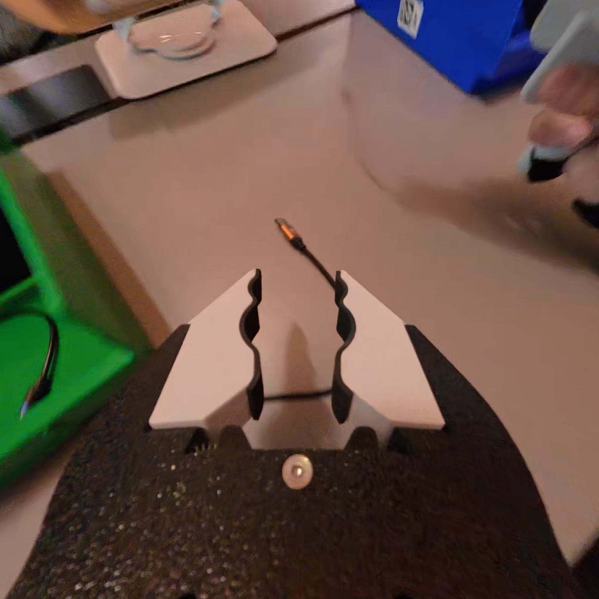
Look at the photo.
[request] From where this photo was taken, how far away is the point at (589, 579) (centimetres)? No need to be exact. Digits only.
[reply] 16
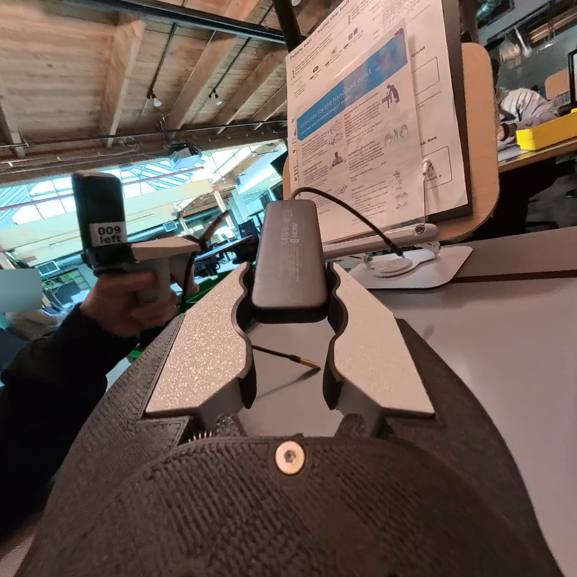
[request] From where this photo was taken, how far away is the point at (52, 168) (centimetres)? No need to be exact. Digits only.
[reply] 411
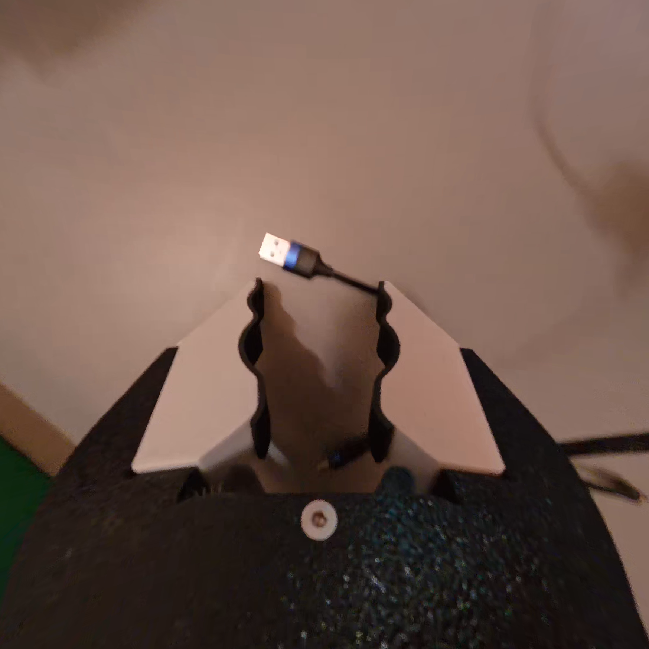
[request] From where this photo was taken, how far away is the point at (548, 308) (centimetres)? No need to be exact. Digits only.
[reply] 17
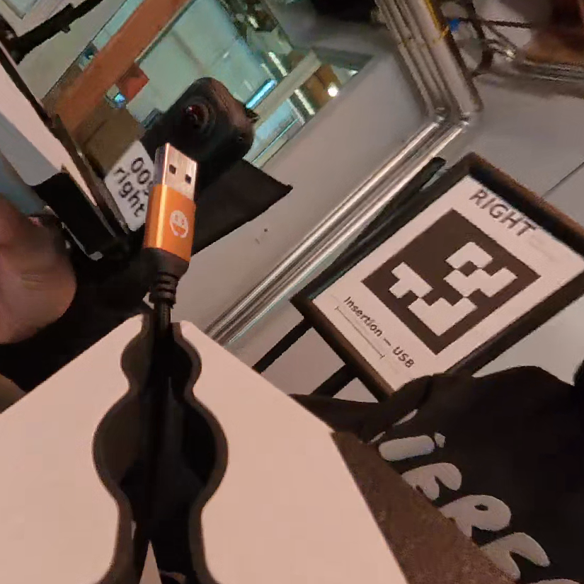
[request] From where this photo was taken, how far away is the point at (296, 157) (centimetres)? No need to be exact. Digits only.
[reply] 437
